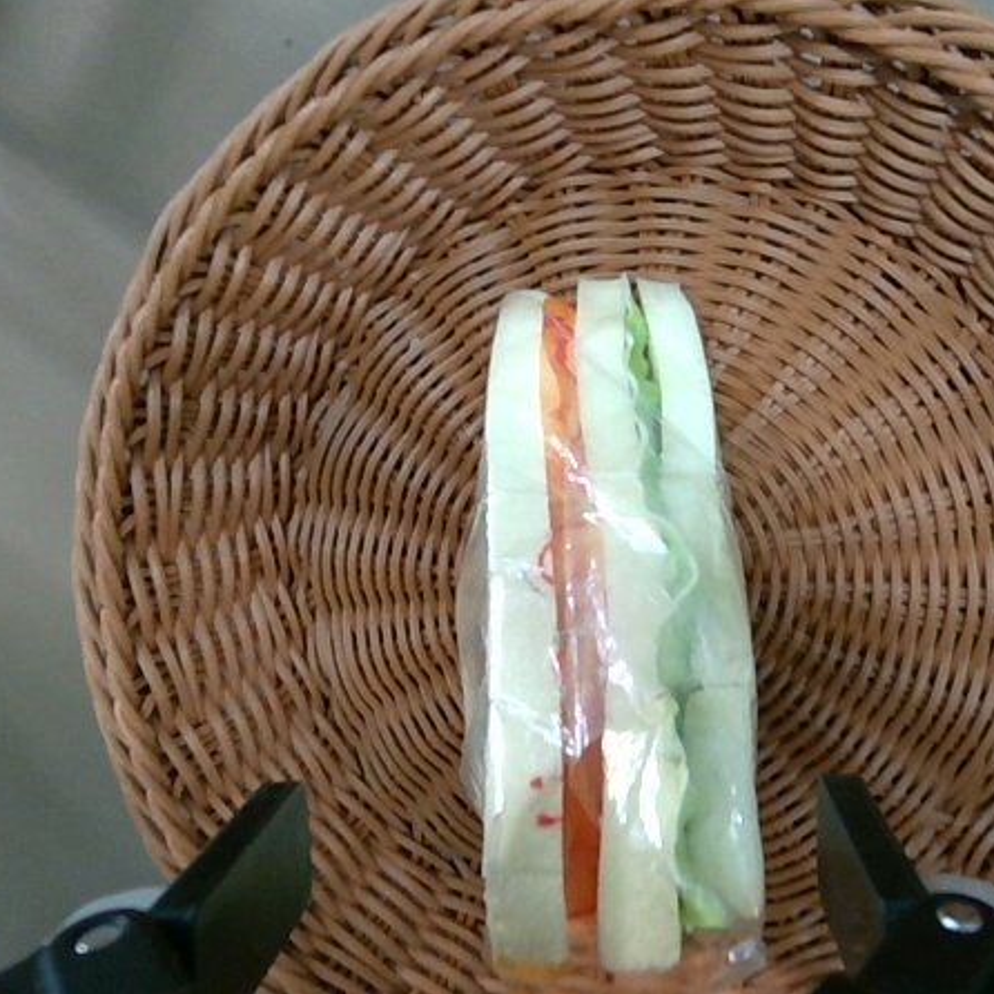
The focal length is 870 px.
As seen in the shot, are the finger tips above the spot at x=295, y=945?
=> Yes.
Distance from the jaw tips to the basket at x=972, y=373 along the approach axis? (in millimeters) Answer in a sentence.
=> Projected onto the approach axis, the distance from the fingertips to the basket at x=972, y=373 comes to 72 millimeters.
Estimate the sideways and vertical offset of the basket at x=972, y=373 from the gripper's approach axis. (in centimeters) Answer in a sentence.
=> Aligning the claw with the basket at x=972, y=373 in the gripper's own frame takes 10.4 centimeters right and 6.7 centimeters up.
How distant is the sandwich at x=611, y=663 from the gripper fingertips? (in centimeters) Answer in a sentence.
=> The straight-line distance between the gripper tips and the sandwich at x=611, y=663 is 2.3 centimeters.
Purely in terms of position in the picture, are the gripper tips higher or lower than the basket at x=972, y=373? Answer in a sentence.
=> In the picture, the gripper tips appear lower than the basket at x=972, y=373.
